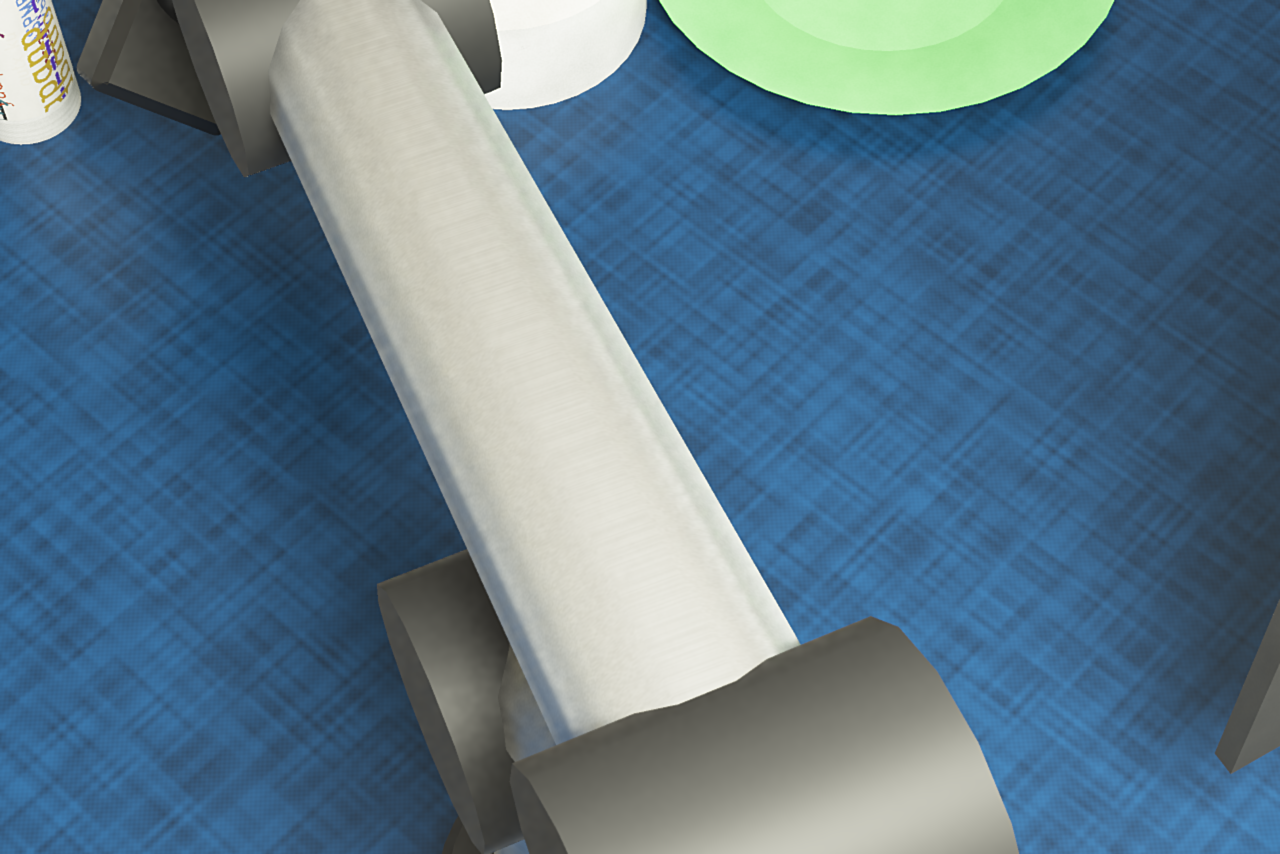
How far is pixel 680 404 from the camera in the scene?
918 mm

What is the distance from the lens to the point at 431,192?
0.63 meters

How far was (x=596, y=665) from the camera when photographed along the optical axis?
518 millimetres

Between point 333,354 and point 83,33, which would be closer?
point 333,354

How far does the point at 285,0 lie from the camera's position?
71.0 cm

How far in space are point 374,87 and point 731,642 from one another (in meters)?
0.23

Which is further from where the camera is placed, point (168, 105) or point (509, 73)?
point (509, 73)

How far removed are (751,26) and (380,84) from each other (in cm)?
36.6

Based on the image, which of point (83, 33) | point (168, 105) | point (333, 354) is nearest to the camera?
point (168, 105)

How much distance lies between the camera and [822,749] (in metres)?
0.48

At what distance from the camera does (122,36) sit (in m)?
0.86

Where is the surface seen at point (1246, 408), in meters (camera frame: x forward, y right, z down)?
(0.912, 0.231, -0.007)

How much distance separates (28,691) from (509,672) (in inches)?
12.36

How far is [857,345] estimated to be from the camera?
0.93 meters

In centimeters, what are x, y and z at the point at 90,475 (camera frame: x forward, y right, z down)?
(90.4, -20.7, 1.8)

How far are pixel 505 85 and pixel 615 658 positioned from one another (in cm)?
51.1

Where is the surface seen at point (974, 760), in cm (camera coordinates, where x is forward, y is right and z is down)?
(47.8, 6.7, 6.6)

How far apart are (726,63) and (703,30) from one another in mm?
22

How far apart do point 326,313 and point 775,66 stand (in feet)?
0.70

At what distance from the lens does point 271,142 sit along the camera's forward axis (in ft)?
2.38

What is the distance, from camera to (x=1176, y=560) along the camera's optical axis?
34.50 inches

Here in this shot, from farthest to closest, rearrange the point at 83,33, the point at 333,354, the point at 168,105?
the point at 83,33 > the point at 333,354 > the point at 168,105
